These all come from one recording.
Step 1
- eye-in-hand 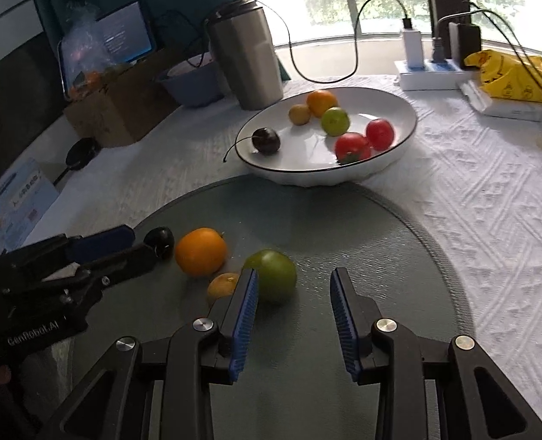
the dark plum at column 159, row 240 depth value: 201 mm
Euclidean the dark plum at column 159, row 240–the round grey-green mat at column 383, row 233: 168 mm
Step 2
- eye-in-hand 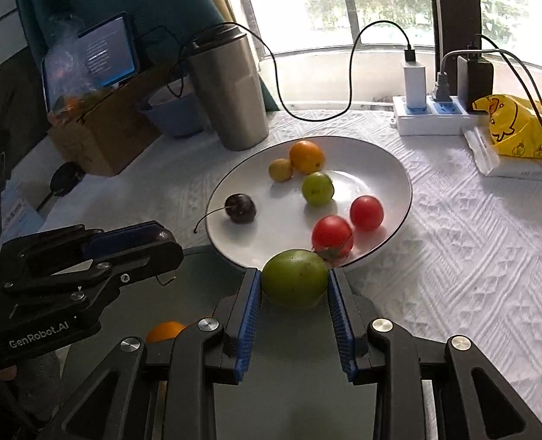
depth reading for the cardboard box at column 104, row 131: 373 mm
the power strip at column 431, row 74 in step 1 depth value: 265 mm
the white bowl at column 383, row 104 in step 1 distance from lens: 245 mm
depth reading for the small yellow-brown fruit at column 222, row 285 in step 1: 149 mm
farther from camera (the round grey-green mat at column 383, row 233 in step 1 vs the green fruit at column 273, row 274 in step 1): the round grey-green mat
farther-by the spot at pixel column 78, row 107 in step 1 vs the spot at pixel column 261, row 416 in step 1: 306 mm
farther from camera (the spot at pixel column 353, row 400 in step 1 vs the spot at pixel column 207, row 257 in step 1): the spot at pixel column 207, row 257 in step 1
